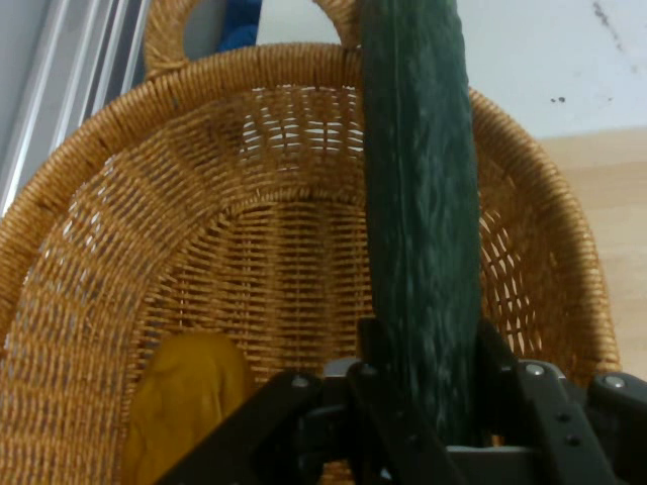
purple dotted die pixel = No purple dotted die in this image
cucumber in view = True
